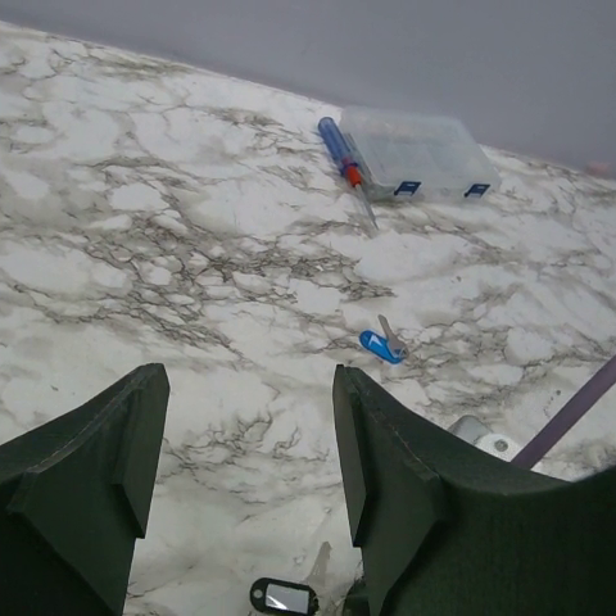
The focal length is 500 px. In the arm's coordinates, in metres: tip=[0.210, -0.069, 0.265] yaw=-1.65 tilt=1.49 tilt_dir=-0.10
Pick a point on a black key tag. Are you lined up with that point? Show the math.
Black key tag: at (272, 596)
Going straight down, the gripper lands at: (150, 542)
Offset right in the image: about 0.090 m
Offset up in the image: about -0.030 m
Image right, in the arm's axes = (cos(yaw), sin(yaw)) = (cos(-1.65), sin(-1.65)) = (-0.079, -0.997)
Image up, in the arm's axes = (-sin(yaw), cos(yaw)) = (0.997, -0.079)
Move = offset right * image right + offset up * image up = 0.090 * (-0.079, -0.997) + (-0.030) * (0.997, -0.079) = (-0.037, -0.087) m
New position = tip + move = (0.210, -0.069) + (-0.037, -0.087) = (0.173, -0.156) m
Length of the move = sqrt((-0.037)^2 + (-0.087)^2) = 0.095 m
Lined up (within 0.02 m)? 0.095 >= 0.02, so no
